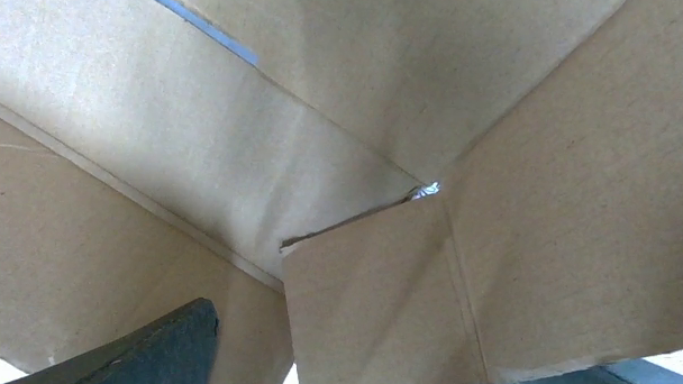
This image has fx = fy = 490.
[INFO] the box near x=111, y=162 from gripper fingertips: 0.086 metres
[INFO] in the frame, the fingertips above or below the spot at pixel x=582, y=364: above
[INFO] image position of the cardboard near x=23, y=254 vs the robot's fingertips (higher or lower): higher
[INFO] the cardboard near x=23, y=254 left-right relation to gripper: left
